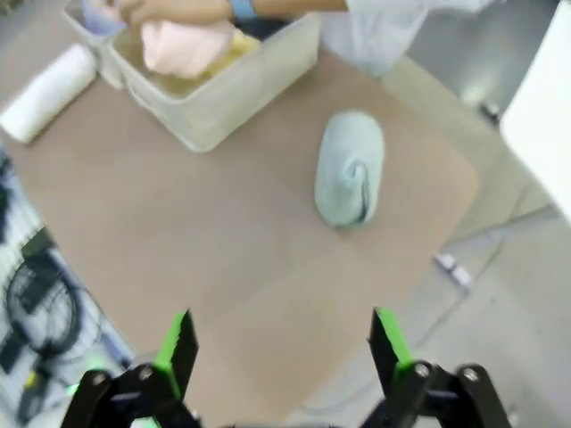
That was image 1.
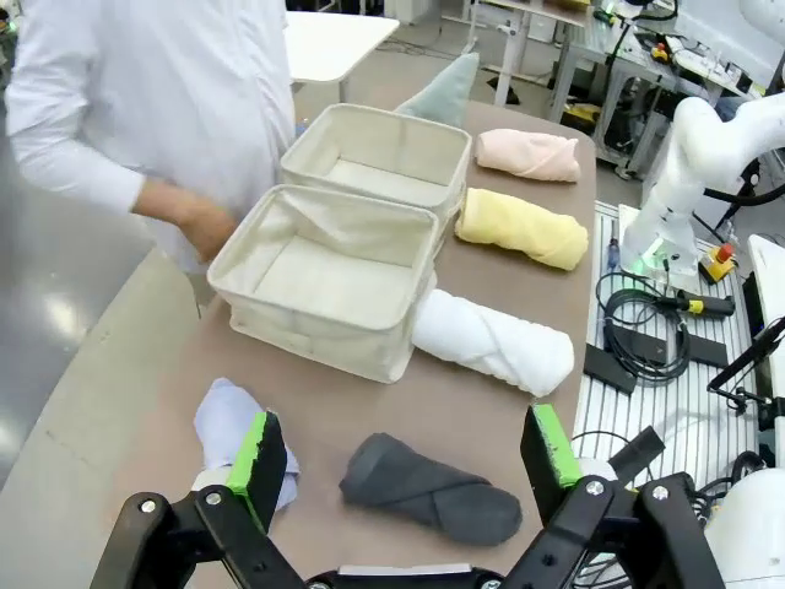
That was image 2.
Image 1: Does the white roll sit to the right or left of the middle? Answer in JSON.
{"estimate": "left"}

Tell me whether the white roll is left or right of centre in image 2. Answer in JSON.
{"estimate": "right"}

